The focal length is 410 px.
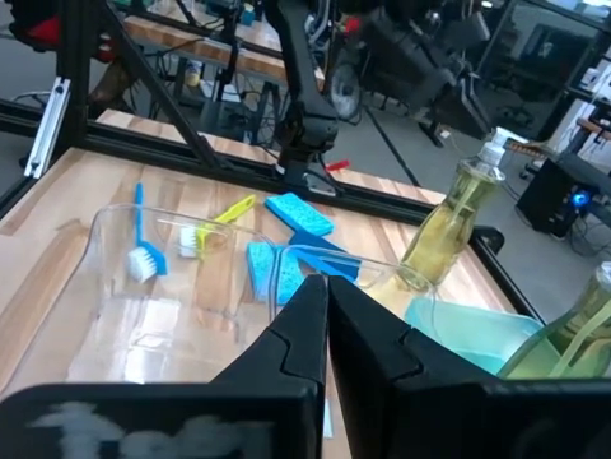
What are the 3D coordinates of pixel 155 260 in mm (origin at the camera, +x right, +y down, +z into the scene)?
(-168, 35, 460)

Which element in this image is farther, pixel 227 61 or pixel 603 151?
pixel 603 151

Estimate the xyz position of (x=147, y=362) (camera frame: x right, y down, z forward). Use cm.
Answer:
(-14.8, 12.4, 38.1)

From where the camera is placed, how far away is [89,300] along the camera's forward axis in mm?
411

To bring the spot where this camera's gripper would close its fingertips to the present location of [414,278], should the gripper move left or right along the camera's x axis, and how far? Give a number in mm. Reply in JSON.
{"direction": "right", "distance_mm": 131}

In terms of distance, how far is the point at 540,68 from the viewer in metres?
4.492

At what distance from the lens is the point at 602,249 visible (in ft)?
12.106

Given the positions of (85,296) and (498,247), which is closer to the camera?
(85,296)

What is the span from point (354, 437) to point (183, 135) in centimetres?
66.0

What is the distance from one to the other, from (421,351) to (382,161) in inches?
147.54

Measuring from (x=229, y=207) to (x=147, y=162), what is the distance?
0.165 meters

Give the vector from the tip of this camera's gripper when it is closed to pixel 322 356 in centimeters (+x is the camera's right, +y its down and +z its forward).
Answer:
(-0.6, 0.2, -4.4)

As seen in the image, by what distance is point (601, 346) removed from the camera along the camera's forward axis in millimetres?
329

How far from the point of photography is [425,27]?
51.5cm

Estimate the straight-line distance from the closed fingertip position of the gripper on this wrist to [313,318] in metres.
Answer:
0.031

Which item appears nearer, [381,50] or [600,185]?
[381,50]

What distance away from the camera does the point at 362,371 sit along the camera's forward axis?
0.073 m

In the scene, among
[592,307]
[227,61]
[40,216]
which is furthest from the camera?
[227,61]

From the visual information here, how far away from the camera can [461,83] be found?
513 millimetres

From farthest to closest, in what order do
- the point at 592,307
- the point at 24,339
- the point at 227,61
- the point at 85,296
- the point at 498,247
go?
the point at 227,61, the point at 498,247, the point at 85,296, the point at 24,339, the point at 592,307

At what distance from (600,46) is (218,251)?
208.57 inches

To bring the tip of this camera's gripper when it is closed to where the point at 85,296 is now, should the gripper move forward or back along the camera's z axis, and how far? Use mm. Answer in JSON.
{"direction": "forward", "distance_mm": 300}

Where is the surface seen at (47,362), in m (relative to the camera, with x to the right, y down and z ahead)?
(-0.223, 0.115, 0.350)

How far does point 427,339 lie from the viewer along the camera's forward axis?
7.1 cm

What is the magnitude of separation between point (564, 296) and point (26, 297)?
3.211m

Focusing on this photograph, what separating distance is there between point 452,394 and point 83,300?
0.441 m

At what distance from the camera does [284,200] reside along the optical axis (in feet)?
2.264
